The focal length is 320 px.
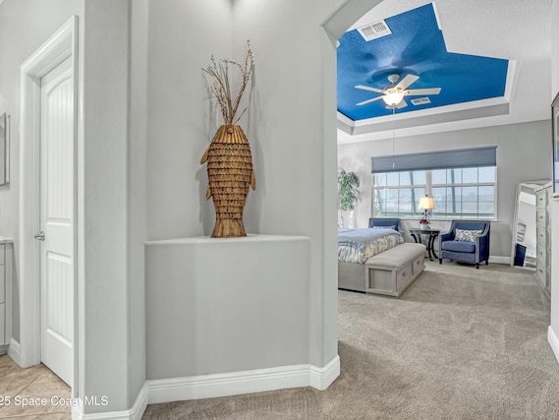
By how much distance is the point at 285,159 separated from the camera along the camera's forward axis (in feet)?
6.89

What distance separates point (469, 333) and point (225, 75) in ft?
9.50

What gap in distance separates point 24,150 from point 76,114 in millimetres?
972

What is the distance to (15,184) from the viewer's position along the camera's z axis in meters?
2.42

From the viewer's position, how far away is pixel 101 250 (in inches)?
62.4

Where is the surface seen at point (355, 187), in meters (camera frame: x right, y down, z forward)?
(1.84, -0.55, 7.68)

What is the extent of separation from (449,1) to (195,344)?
3.30m

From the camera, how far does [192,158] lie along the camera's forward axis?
212 centimetres

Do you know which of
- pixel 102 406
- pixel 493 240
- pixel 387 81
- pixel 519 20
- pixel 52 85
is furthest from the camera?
pixel 493 240

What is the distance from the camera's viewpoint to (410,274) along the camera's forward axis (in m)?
4.40

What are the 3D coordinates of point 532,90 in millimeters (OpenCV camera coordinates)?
(3615, -1694, 4432)

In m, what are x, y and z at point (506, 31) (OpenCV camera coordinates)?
(2.21, -1.73, 3.03)

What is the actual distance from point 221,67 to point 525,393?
283 cm

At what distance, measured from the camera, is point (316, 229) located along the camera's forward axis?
1.94 meters

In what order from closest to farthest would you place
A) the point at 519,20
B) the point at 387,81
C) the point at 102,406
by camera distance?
1. the point at 102,406
2. the point at 519,20
3. the point at 387,81

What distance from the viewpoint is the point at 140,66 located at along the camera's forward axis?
67.5 inches

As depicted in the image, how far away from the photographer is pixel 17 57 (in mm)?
2397

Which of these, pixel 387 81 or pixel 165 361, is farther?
pixel 387 81

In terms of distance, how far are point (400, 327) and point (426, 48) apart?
3282 mm

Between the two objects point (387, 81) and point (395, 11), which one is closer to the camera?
point (395, 11)

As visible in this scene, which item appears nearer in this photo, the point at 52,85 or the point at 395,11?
the point at 52,85

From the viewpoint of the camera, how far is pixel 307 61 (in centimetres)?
200
